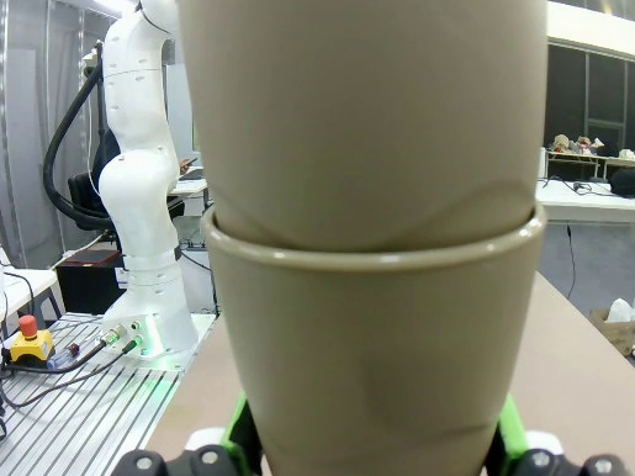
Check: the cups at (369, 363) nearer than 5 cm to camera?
nope
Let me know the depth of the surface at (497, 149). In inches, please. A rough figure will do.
3
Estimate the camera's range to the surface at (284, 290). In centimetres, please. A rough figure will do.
8
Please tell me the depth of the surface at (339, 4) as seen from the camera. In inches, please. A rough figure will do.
2
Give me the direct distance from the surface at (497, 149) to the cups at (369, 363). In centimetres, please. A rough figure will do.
4
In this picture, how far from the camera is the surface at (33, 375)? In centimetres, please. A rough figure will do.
71
